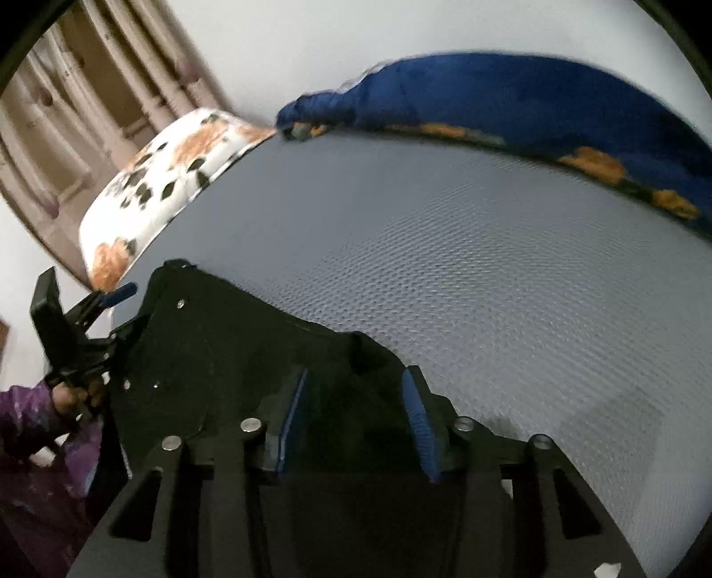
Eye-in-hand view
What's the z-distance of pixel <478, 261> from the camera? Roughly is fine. roughly 16 centimetres
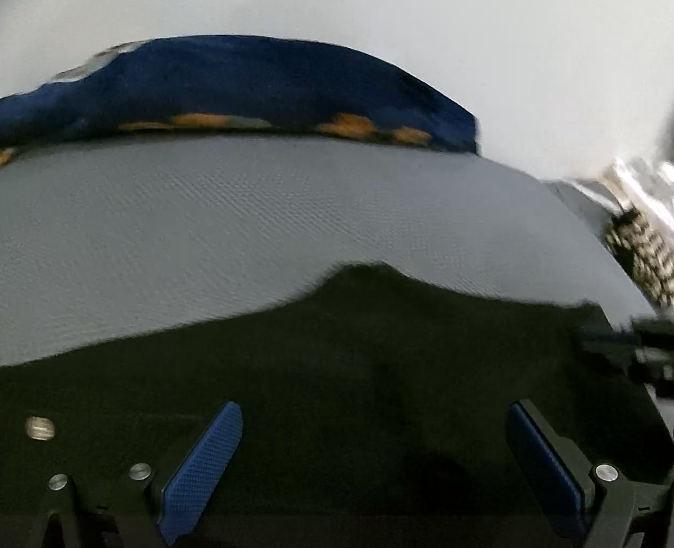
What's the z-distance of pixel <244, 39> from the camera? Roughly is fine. roughly 31 centimetres
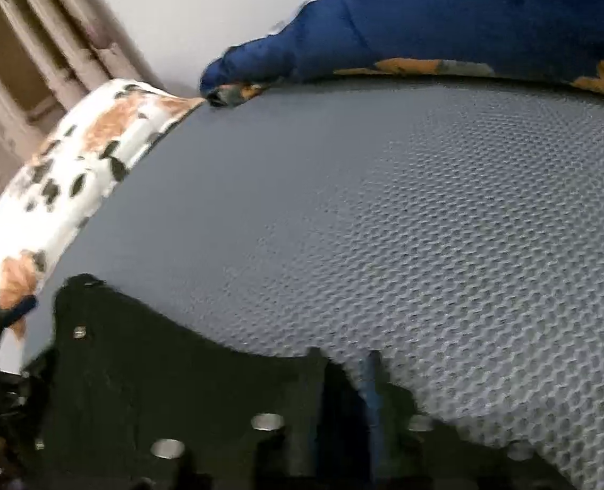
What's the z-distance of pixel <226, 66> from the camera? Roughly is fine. roughly 42 centimetres
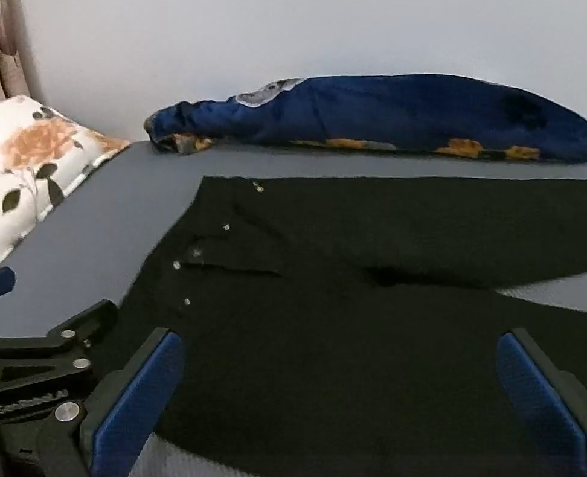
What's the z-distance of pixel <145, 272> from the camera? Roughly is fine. roughly 44 centimetres
